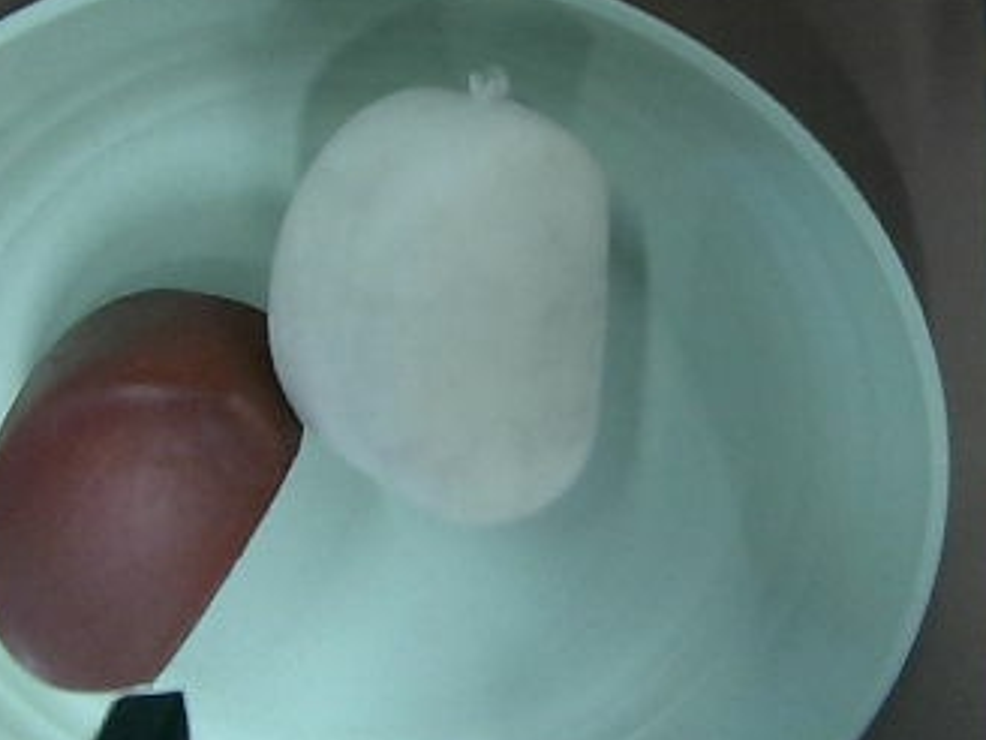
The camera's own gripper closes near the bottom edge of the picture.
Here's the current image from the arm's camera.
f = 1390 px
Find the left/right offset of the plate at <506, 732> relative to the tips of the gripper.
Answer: 1.2 cm to the left, roughly.
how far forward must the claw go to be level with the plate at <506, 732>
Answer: Still 10.7 cm.
